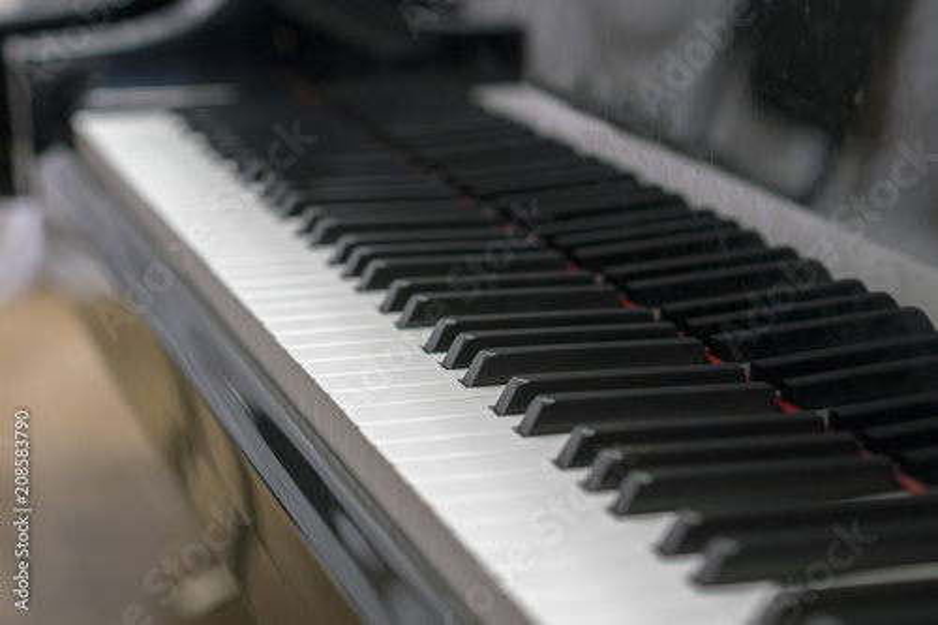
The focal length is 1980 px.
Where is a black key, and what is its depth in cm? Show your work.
Pixel: (753, 483)
Opposite edges: (621, 494), (892, 472)
Size in the image = sqrt((892 - 621)^2 + (494 - 472)^2) = 272 px
Real size ≈ 8.4 cm
Depth = focal length * real size / size in the image = 1980 * 8.4 / 272 = 61.1 cm
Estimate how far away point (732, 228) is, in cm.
80.4
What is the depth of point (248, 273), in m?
0.872
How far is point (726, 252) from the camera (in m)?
0.786
